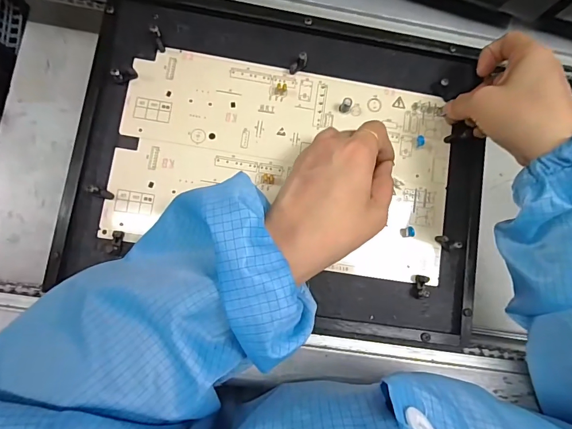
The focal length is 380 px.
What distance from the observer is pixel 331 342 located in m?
0.318

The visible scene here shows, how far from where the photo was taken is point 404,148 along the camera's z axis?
347 millimetres

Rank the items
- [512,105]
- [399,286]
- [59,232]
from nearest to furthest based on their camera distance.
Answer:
1. [512,105]
2. [59,232]
3. [399,286]

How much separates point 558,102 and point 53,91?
477 mm

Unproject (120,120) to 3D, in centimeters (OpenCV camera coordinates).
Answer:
(-14.0, -8.0, 32.3)

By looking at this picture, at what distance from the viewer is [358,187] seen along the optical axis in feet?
0.815

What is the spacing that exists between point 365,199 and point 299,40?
0.574 ft

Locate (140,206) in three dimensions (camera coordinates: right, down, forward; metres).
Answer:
(-0.122, -0.006, 0.319)

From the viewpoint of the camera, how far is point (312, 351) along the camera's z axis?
0.312 meters

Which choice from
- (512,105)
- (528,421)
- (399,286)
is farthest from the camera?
(399,286)

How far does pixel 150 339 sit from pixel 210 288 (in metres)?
0.051

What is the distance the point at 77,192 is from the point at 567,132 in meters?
0.360

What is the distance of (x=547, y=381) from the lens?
0.302m

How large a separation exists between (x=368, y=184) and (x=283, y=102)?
13.2cm

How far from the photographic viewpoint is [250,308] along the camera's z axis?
0.688ft

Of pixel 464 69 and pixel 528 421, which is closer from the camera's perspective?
pixel 528 421

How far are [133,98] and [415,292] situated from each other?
0.296m

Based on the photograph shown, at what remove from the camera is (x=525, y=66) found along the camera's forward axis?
27.0cm

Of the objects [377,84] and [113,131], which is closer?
[113,131]

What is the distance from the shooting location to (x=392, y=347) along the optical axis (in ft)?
1.050

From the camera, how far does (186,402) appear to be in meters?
0.229

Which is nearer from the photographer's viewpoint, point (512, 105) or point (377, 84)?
point (512, 105)

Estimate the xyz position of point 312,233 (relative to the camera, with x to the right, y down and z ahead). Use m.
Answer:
(0.017, 0.012, 0.244)
